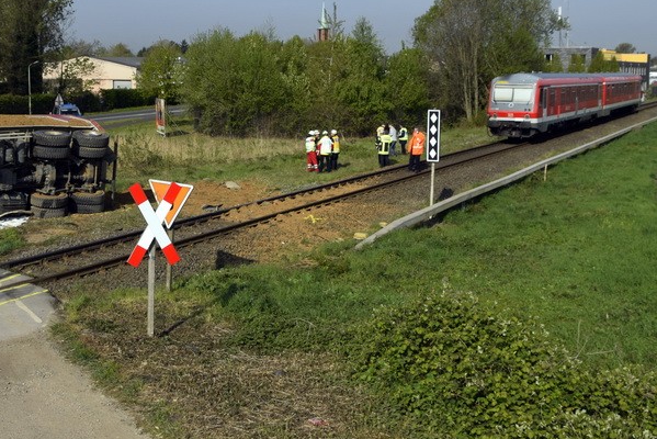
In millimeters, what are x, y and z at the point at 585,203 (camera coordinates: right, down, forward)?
(6242, -413, 19699)

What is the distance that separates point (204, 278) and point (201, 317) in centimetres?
158

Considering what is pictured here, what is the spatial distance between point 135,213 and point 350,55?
2322cm

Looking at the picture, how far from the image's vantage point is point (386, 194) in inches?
778

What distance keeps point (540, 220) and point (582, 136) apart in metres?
20.9

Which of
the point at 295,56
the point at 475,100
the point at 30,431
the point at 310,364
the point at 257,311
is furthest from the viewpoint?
the point at 475,100

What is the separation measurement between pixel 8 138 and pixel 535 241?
10.7 meters

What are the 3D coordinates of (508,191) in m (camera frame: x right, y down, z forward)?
(4.84, -0.78, 21.63)

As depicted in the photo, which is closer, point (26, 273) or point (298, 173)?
point (26, 273)

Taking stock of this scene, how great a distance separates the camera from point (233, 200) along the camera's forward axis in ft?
62.2

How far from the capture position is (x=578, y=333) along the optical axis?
932 centimetres

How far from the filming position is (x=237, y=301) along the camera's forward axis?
32.6 ft

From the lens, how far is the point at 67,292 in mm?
10539

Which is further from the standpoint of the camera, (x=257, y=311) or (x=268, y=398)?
(x=257, y=311)

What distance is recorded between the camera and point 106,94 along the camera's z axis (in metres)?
64.1

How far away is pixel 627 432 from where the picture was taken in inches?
223

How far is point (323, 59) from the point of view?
38566mm

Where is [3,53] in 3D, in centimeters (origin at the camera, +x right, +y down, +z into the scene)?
(-2299, -1175, 5310)

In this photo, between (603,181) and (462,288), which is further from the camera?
(603,181)

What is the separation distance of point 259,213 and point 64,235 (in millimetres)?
4257

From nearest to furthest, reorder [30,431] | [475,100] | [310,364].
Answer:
[30,431] < [310,364] < [475,100]

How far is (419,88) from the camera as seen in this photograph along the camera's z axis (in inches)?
1597

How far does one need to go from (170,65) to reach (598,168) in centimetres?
2978
